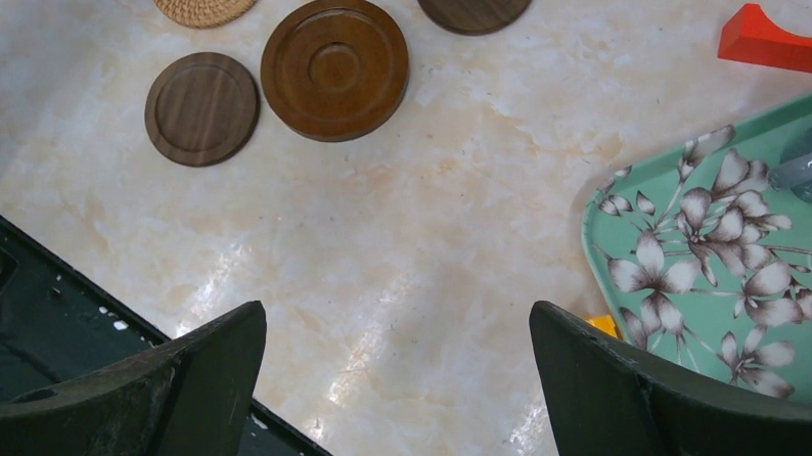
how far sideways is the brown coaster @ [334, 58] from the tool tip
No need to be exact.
left 5 centimeters

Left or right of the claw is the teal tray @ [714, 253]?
right

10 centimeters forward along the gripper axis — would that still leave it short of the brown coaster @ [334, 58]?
yep

